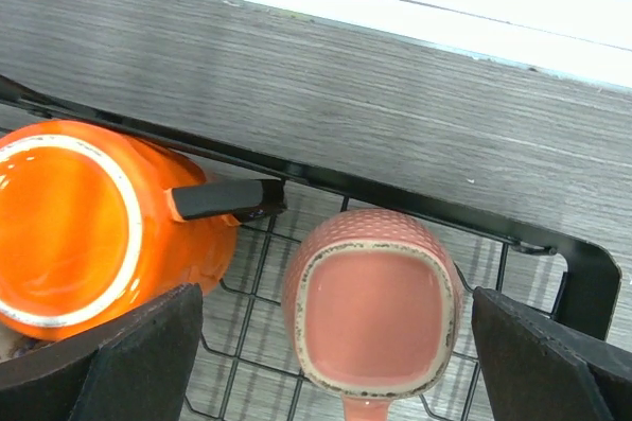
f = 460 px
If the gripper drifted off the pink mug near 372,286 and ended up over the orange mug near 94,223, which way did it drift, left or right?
Left.
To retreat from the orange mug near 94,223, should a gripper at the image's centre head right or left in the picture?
Right.
